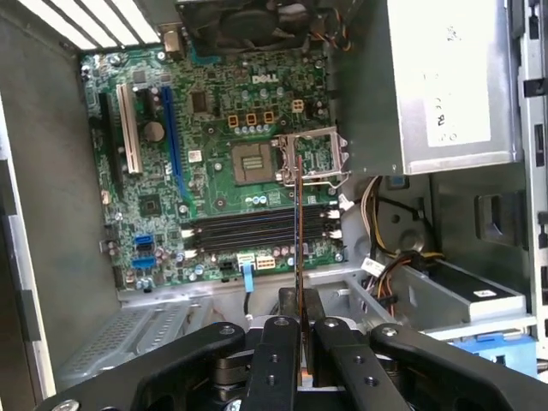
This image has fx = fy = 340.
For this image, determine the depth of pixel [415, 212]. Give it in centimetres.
37.7 cm.
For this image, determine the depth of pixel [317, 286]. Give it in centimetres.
38.5 cm.
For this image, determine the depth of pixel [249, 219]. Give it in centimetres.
35.2 cm.
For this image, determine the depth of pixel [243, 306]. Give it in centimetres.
38.2 cm.
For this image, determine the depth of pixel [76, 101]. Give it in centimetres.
32.6 cm.
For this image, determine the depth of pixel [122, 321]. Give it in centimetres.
32.7 cm.
